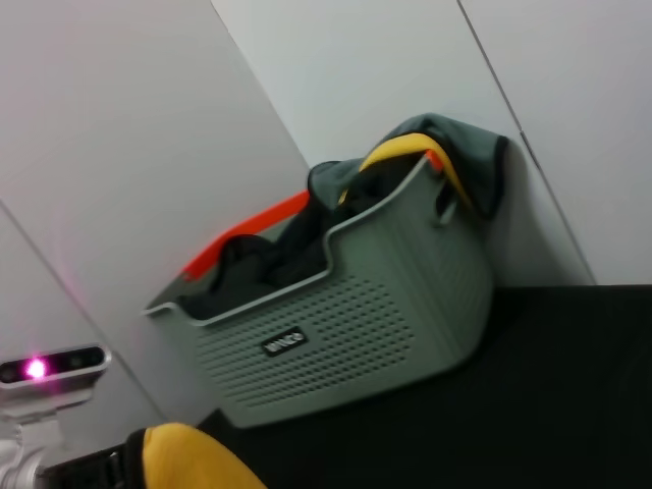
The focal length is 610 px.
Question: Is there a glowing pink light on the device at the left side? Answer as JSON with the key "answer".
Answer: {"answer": "yes"}

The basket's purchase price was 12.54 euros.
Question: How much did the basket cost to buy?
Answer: 12.54 euros

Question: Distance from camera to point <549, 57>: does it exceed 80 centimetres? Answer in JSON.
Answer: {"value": false}

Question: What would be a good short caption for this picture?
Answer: Basket of fabric against a pale wall

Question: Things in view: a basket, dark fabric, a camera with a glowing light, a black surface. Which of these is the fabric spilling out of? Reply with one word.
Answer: Basket

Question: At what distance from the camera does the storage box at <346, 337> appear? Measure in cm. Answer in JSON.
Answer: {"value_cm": 62.2}

